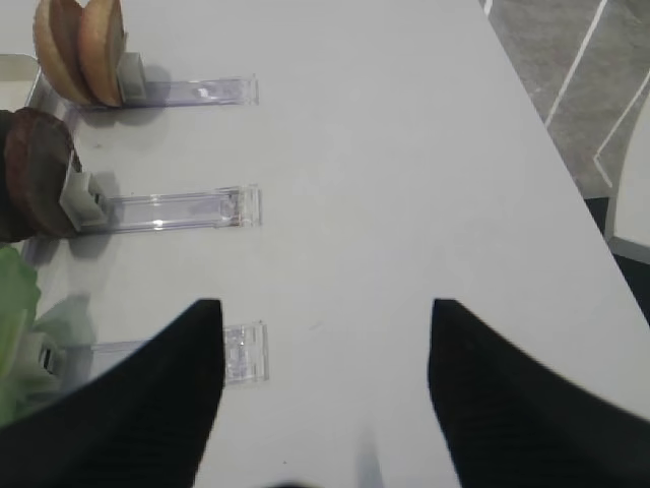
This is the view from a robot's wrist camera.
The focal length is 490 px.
Is the distance from the camera to pixel 393,131 smaller than the distance from the camera to pixel 576,264?
No
For pixel 258,349 and pixel 206,406, which is farther from the camera?
pixel 258,349
Estimate how far from the lens pixel 537,365 is. In meters, please. Digits only.
0.088
What is the depth value of pixel 21,405? In meters, please. Digits only.
0.308
